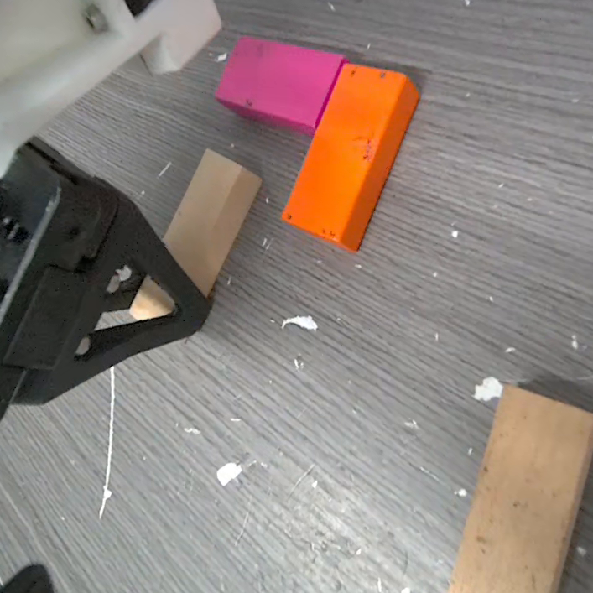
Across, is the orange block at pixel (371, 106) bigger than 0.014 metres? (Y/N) Y.
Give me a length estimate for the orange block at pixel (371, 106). 0.060 metres.
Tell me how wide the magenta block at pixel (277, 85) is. 0.031 metres.
